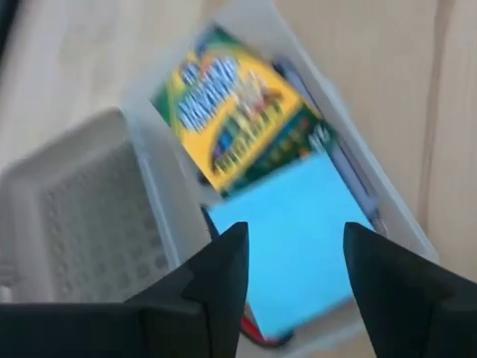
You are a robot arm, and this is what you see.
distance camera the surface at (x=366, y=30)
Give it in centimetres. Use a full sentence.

The depth of the surface at (x=366, y=30) is 20.4 centimetres.

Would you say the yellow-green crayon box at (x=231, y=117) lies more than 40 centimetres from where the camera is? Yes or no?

No.

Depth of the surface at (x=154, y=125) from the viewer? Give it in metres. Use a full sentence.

The range from the camera to the surface at (x=154, y=125) is 0.268 metres.

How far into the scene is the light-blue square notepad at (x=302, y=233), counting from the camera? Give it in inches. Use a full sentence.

From where the picture was taken, the light-blue square notepad at (x=302, y=233) is about 6.5 inches away.

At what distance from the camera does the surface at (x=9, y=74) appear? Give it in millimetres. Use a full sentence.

In this image, the depth of the surface at (x=9, y=74) is roughly 407 millimetres.

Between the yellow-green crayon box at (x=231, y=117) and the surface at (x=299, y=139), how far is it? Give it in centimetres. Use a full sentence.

A straight line from the surface at (x=299, y=139) to the yellow-green crayon box at (x=231, y=117) would be 4.3 centimetres long.

